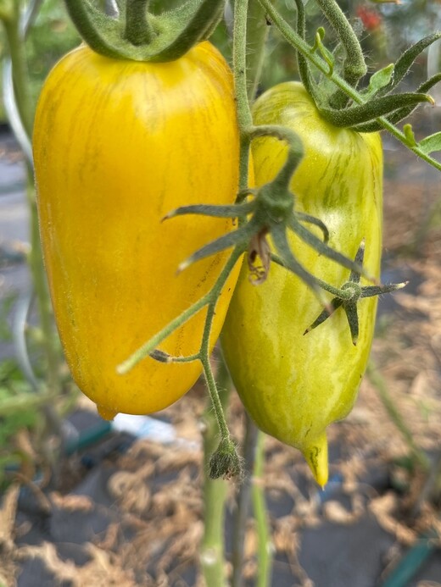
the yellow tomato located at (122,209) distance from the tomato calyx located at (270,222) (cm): 4
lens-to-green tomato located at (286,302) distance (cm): 25
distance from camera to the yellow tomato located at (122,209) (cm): 21
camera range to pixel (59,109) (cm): 21
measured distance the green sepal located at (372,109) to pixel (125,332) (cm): 8
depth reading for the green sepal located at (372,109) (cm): 22
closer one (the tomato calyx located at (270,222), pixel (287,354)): tomato calyx located at (270,222)
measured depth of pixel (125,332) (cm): 23
